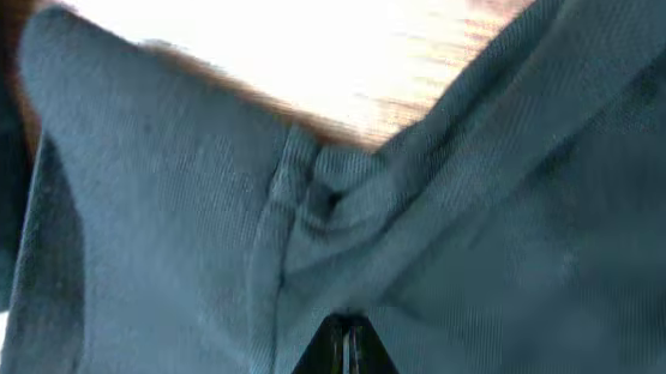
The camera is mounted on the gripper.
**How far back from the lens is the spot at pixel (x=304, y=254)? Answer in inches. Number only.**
4.9

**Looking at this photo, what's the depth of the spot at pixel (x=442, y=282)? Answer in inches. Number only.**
4.9

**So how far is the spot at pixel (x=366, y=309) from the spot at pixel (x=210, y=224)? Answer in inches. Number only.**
2.3

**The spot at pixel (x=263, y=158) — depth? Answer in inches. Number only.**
4.8

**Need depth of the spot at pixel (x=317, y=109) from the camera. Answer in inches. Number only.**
4.6

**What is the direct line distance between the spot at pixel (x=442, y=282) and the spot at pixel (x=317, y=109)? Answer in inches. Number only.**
2.7

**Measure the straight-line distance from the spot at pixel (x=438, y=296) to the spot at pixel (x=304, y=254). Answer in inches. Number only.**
1.8

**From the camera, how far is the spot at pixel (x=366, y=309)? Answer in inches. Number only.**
5.1

